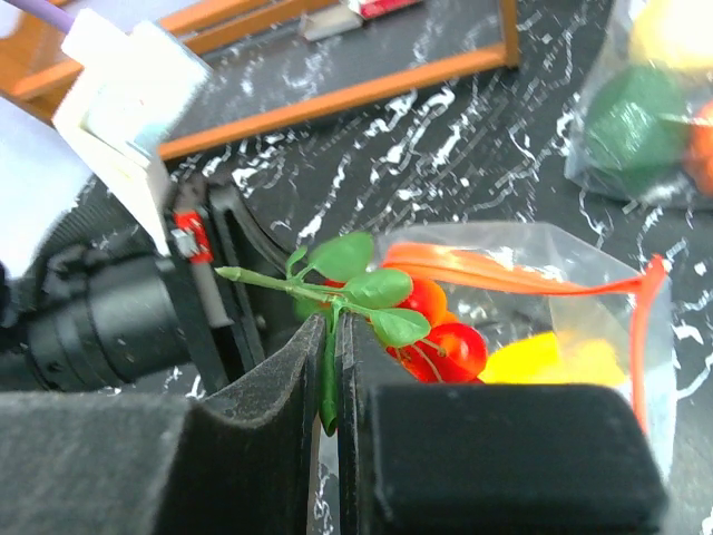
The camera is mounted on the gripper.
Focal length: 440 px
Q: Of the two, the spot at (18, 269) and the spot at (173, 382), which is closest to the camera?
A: The spot at (173, 382)
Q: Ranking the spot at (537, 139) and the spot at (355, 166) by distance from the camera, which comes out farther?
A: The spot at (355, 166)
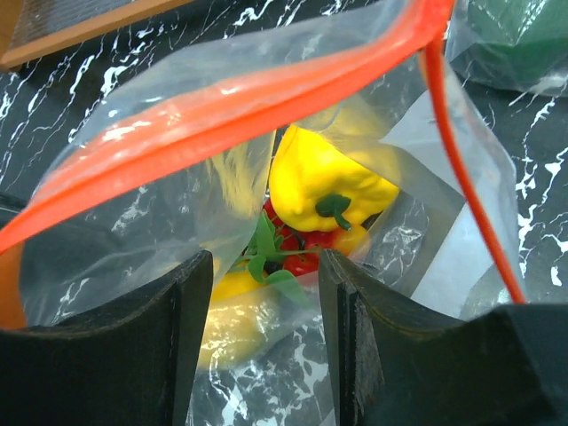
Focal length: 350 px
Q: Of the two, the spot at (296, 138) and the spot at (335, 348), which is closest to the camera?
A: The spot at (335, 348)
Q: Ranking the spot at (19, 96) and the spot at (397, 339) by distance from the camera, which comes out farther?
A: The spot at (19, 96)
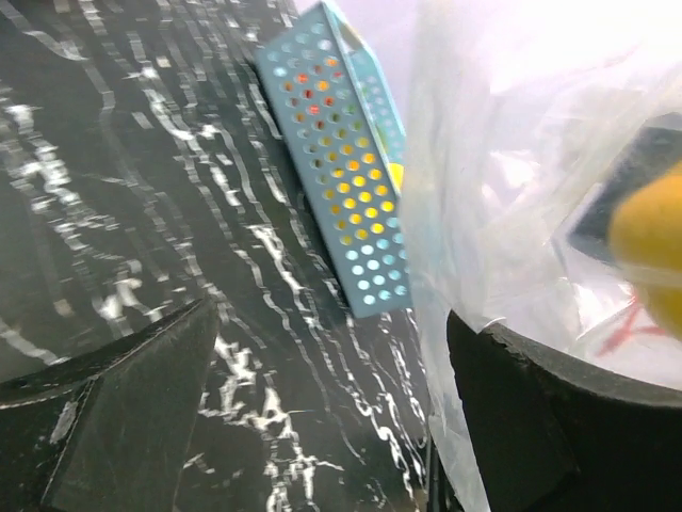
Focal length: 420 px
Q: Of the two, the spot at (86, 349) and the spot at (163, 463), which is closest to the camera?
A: The spot at (163, 463)
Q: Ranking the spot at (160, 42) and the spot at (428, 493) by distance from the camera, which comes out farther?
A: The spot at (428, 493)
